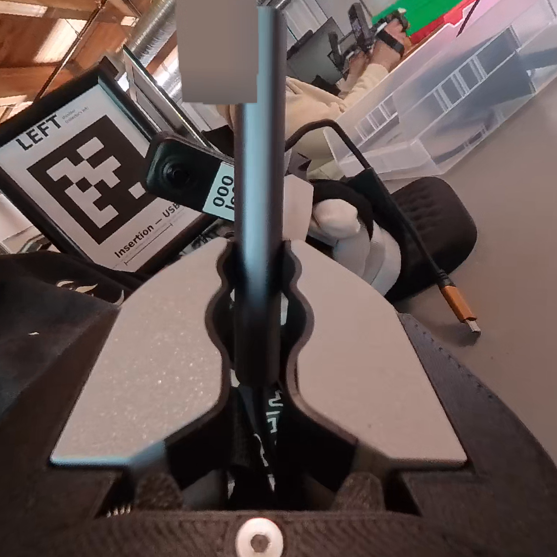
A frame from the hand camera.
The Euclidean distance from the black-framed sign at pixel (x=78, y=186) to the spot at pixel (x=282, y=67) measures 59.6 cm.
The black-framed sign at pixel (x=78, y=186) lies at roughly 60.4 cm from the camera.
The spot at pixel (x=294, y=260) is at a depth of 11.4 cm.
